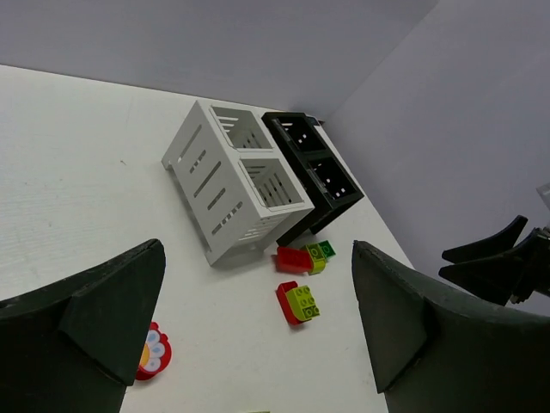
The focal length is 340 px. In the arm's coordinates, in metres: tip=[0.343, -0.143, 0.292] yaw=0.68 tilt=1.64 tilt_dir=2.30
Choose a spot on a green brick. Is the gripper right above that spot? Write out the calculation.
Green brick: at (301, 298)
Spot straight below the gripper: (98, 398)
Offset right in the image ~ 0.219 m
Offset up in the image ~ 0.157 m
Image right, in the arm's axes = (cos(yaw), sin(yaw)) = (cos(0.68), sin(0.68)) = (0.778, 0.629)
Image up, in the arm's axes = (-sin(yaw), cos(yaw)) = (-0.629, 0.778)
Move = offset right * image right + offset up * image up = 0.219 * (0.778, 0.629) + 0.157 * (-0.629, 0.778) = (0.072, 0.260) m
New position = tip + move = (0.343, -0.143) + (0.072, 0.260) = (0.415, 0.117) m
Distance to move = sqrt(0.072**2 + 0.260**2) = 0.270 m
Lined up (within 0.02 m)? 0.270 >= 0.02, so no
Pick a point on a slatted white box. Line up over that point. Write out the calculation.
Slatted white box: at (247, 197)
Spot straight below the gripper: (98, 398)
Offset right in the image ~ 0.070 m
Offset up in the image ~ 0.202 m
Image right, in the arm's axes = (cos(yaw), sin(yaw)) = (cos(0.68), sin(0.68)) = (0.778, 0.629)
Image up, in the arm's axes = (-sin(yaw), cos(yaw)) = (-0.629, 0.778)
Move = offset right * image right + offset up * image up = 0.070 * (0.778, 0.629) + 0.202 * (-0.629, 0.778) = (-0.073, 0.201) m
New position = tip + move = (0.343, -0.143) + (-0.073, 0.201) = (0.270, 0.058) m
Distance to move = sqrt((-0.073)**2 + 0.201**2) = 0.214 m
Lined up to begin with (within 0.02 m)? 0.214 >= 0.02, so no
